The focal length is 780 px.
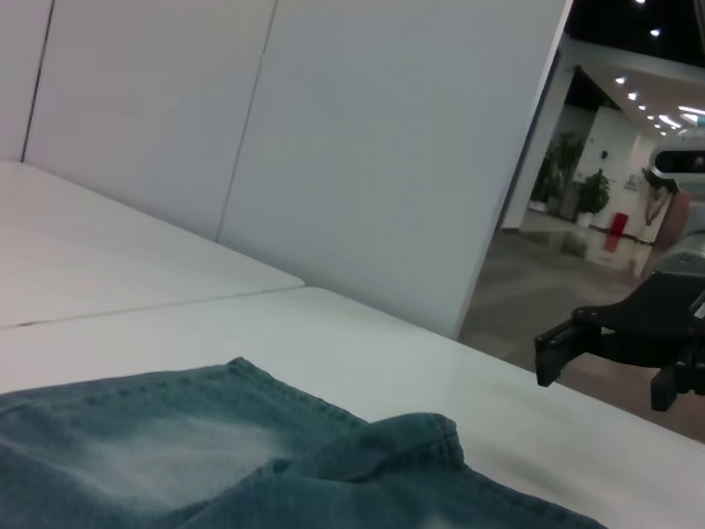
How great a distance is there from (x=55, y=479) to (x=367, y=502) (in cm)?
17.8

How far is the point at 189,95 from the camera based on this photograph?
1.181 metres

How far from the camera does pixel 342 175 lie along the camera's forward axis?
1.080m

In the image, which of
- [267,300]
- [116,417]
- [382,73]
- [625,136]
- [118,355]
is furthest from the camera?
[625,136]

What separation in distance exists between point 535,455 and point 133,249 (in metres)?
0.562

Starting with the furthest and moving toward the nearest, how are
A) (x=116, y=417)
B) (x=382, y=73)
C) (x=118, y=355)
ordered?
(x=382, y=73)
(x=118, y=355)
(x=116, y=417)

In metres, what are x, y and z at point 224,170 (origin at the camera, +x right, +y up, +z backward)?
(-0.192, 0.140, -1.162)

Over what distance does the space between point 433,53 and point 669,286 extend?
0.555m

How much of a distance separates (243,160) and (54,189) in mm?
301

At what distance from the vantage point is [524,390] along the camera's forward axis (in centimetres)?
84.3

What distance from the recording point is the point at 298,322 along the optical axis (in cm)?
85.9

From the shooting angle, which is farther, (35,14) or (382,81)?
(35,14)

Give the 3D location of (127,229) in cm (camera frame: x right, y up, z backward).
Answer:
(-31.0, 4.8, -106.9)

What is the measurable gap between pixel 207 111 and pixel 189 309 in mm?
467

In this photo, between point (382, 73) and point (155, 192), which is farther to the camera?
point (155, 192)

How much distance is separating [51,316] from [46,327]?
0.101 ft

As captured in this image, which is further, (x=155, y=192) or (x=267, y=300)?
(x=155, y=192)

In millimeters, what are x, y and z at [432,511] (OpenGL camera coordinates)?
(50, -157, -492)

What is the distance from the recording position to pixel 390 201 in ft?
3.453

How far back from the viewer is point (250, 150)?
1141 millimetres

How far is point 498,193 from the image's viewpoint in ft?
3.250

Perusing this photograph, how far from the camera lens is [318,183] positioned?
43.18 inches

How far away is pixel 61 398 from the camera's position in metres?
0.508
